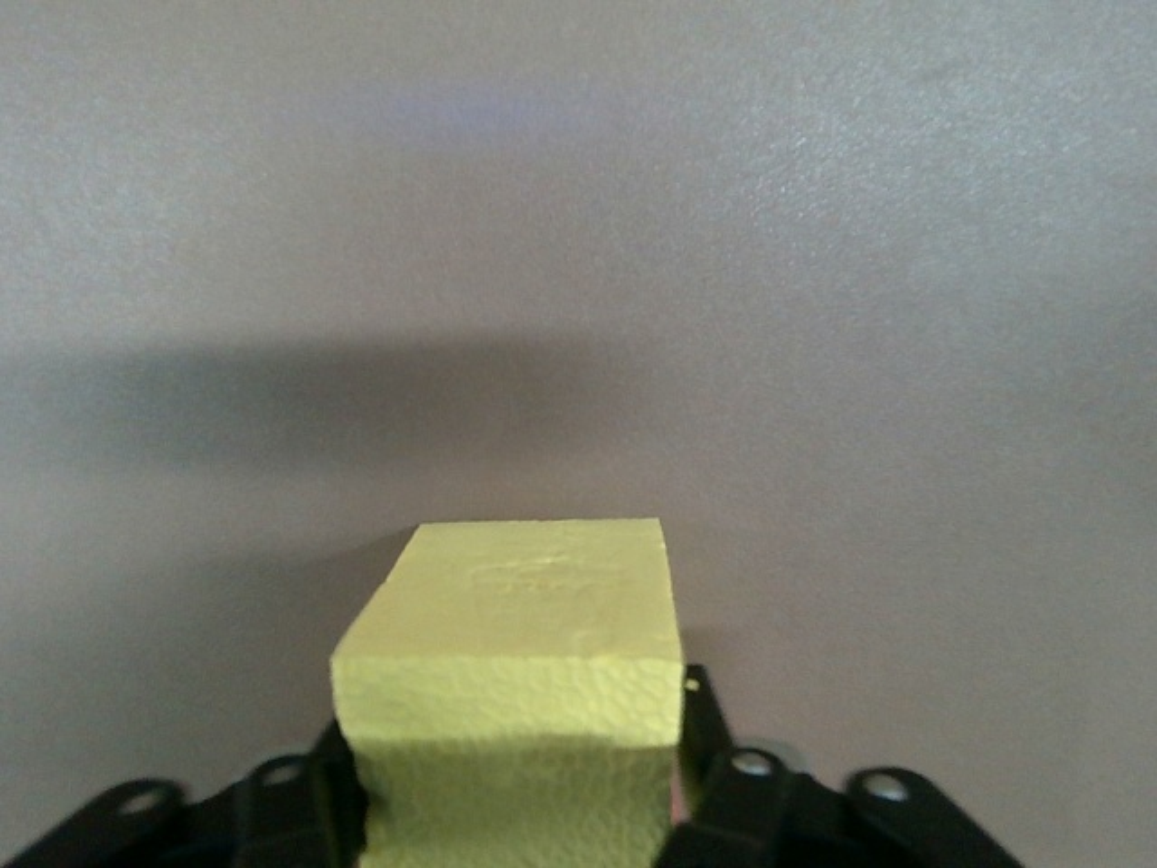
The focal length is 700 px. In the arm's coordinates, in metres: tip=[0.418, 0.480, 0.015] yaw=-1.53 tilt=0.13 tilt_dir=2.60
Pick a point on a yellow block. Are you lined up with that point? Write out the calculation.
Yellow block: pixel (516, 617)
Going straight down, the gripper lands at: (536, 691)
Offset right in the image ≈ 0.002 m
Offset up in the image ≈ 0.038 m
Image right, in the arm's axes = (cos(yaw), sin(yaw)) = (cos(-1.53), sin(-1.53)) = (0.041, -0.999)
Image up, in the arm's axes = (-sin(yaw), cos(yaw)) = (0.999, 0.041)
Move = offset right · image right + offset up · image up = 0.002 · (0.041, -0.999) + 0.038 · (0.999, 0.041) = (0.038, 0.000) m
Target = tip + move = (0.418, 0.480) + (0.038, 0.000) = (0.456, 0.480) m
Distance to move = √(0.038² + 0.000²) = 0.038 m
Lined up (within 0.02 m)? 0.038 ≥ 0.02, so no
